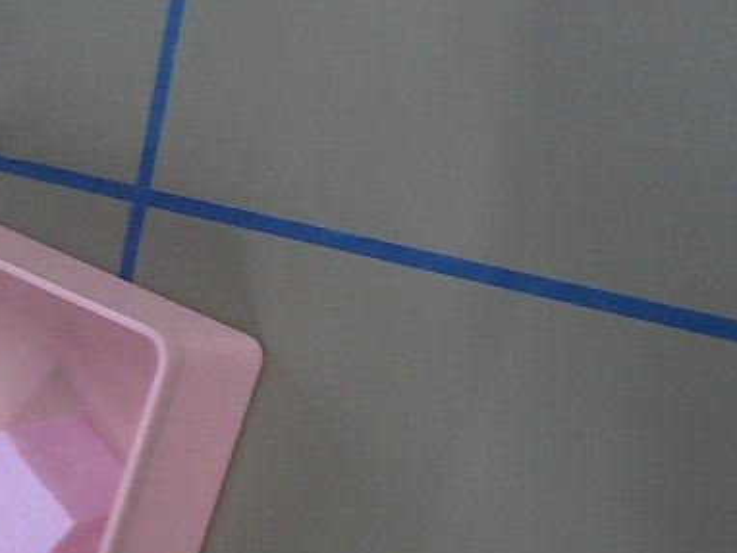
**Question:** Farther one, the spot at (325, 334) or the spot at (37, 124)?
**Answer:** spot at (37, 124)

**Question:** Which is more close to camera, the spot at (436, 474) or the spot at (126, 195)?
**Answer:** spot at (436, 474)

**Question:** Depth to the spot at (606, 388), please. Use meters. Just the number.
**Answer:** 0.419

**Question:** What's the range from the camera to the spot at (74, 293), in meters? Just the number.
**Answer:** 0.423

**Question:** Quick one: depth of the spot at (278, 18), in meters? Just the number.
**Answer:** 0.500

